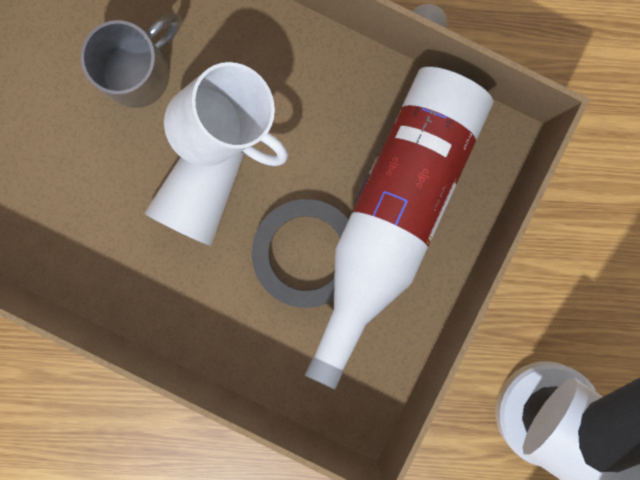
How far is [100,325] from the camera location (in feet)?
3.681

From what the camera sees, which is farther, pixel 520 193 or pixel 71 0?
pixel 71 0

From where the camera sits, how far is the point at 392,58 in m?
1.124

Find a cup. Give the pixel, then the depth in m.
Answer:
(195, 197), 1.054 m

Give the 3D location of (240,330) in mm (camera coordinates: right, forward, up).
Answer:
(-82, 1122, -93)

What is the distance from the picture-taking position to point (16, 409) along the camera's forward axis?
1124mm

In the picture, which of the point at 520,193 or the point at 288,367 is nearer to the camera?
the point at 520,193

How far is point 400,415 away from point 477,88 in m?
0.350

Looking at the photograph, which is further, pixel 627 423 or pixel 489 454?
pixel 489 454

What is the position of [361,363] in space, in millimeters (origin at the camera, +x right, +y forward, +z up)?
(43, 1122, -127)

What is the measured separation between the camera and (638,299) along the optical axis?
1.125 metres

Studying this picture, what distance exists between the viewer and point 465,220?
112.3 cm

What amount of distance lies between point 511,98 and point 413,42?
4.59 inches

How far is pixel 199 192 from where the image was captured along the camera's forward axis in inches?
41.52

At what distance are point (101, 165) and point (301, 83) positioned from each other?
0.733 ft

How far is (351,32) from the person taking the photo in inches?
44.25

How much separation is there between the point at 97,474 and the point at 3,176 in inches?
12.71

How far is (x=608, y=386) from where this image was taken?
3.689ft

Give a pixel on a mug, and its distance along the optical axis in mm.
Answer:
[225, 116], 1061 mm
